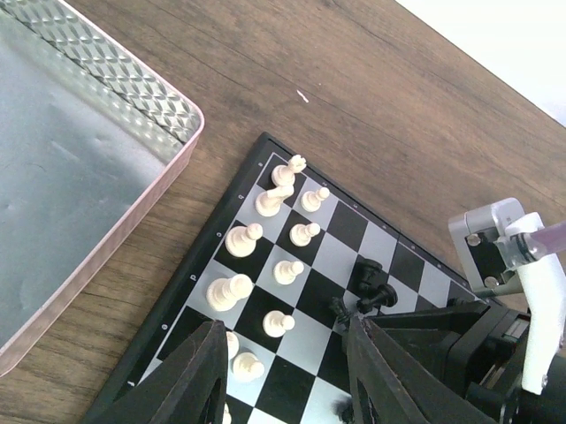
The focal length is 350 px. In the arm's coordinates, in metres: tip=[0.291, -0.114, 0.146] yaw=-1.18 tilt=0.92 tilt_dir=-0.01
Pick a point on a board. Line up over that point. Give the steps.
Board: pixel (303, 384)
Going straight down, the gripper lands at: (187, 348)
Offset right in the image ≈ 0.070 m
Offset up in the image ≈ -0.021 m
Image right, in the arm's axes = (cos(yaw), sin(yaw)) = (cos(-1.18), sin(-1.18)) = (0.381, -0.925)
Image up, in the arm's axes = (-sin(yaw), cos(yaw)) = (0.925, 0.381)
Move = offset right × image right + offset up × image up = 0.070 × (0.381, -0.925) + (-0.021) × (0.925, 0.381) = (0.007, -0.073) m
New position = tip + move = (0.291, -0.114) + (0.007, -0.073) = (0.298, -0.187) m
Length of the move = √(0.007² + (-0.073)²) = 0.073 m
Lined up to begin with (within 0.02 m)? 0.073 ≥ 0.02, so no
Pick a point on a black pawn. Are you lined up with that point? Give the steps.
Black pawn: pixel (384, 296)
Going straight down, the gripper lands at: (187, 348)
Offset right in the image ≈ 0.131 m
Offset up in the image ≈ 0.036 m
Image right, in the arm's axes = (cos(yaw), sin(yaw)) = (cos(-1.18), sin(-1.18)) = (0.381, -0.925)
Image up, in the arm's axes = (-sin(yaw), cos(yaw)) = (0.925, 0.381)
Move = offset right × image right + offset up × image up = 0.131 × (0.381, -0.925) + 0.036 × (0.925, 0.381) = (0.083, -0.107) m
New position = tip + move = (0.291, -0.114) + (0.083, -0.107) = (0.374, -0.221) m
Length of the move = √(0.083² + (-0.107)²) = 0.135 m
Lined up (within 0.02 m)? 0.135 ≥ 0.02, so no
